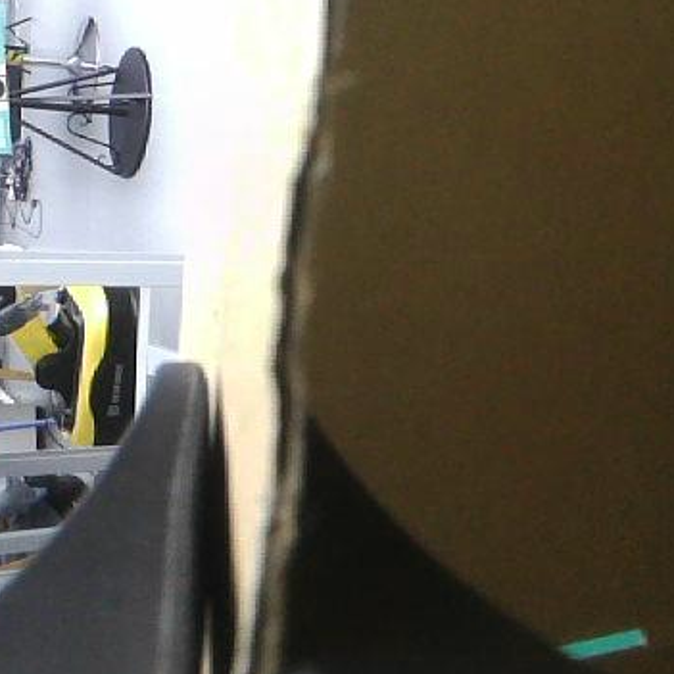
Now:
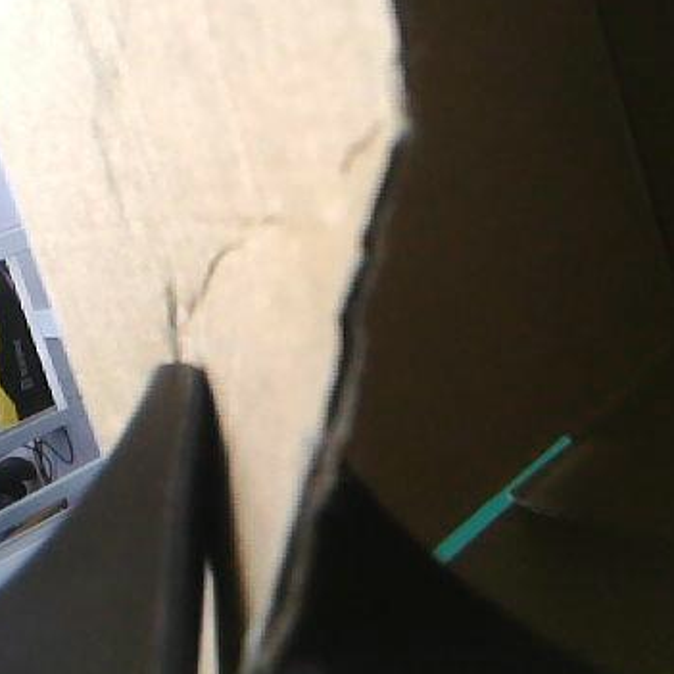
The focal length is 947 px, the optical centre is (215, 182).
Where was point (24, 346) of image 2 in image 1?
[124, 373]
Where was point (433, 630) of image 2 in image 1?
on the gripper
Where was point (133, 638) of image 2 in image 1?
on the gripper
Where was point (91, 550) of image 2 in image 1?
on the gripper
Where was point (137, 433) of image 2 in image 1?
on the gripper
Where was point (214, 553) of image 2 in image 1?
on the gripper
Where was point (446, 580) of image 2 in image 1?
on the gripper
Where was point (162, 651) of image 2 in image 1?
on the gripper
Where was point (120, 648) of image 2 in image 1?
on the gripper
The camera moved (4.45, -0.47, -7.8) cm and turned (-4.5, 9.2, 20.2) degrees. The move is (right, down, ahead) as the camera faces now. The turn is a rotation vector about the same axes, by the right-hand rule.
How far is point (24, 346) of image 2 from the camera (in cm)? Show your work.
In image 1: (124, 373)
Lens distortion: small
Corrected for the turn = (124, 373) rotated by (4.5, -9.2, -20.2) degrees = (33, 348)
Disparity in x = 33 − 24 = 9 px, too small to triangulate
Estimated depth ≈ 320.8 cm
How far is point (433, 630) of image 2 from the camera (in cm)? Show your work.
In image 1: it moves with the camera, so can't triangulate
Estimated depth ≈ 6.4 cm
